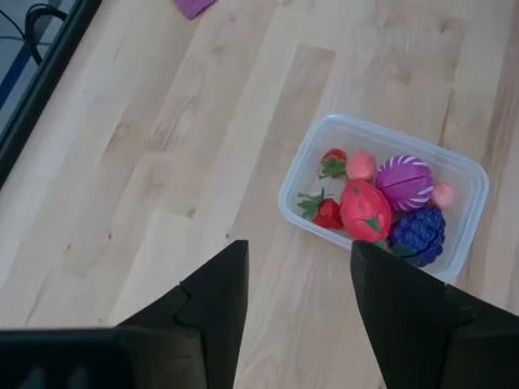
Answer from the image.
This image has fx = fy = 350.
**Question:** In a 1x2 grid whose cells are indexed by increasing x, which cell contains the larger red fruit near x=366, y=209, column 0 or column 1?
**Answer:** column 1

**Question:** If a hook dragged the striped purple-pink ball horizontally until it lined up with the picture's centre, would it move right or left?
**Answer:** left

